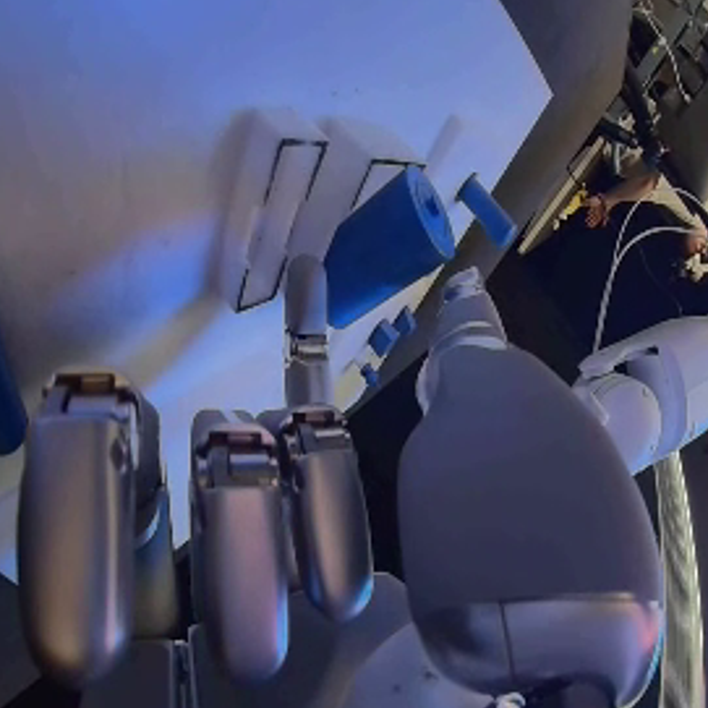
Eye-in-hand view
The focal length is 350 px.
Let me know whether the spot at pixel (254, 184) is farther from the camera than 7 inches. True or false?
False
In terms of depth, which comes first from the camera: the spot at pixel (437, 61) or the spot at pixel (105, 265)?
The spot at pixel (105, 265)
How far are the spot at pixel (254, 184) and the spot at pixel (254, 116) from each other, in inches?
0.6 inches
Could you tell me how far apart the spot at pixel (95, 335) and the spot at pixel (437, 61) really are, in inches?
5.7 inches
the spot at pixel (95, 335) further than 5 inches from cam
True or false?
False
